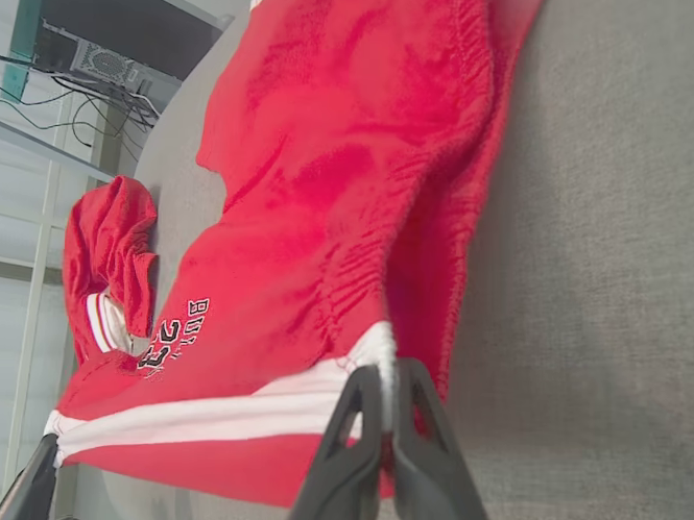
The Euclidean distance from the point at (374, 1) to the shorts at pixel (330, 177) measures 0.08 m.
The point at (563, 316) is at a depth of 0.16 m.
The shorts at pixel (330, 177) appear at a camera distance of 0.23 m.
The depth of the point at (642, 363) is 0.14 m.
The depth at the point at (334, 1) is 0.25 m.
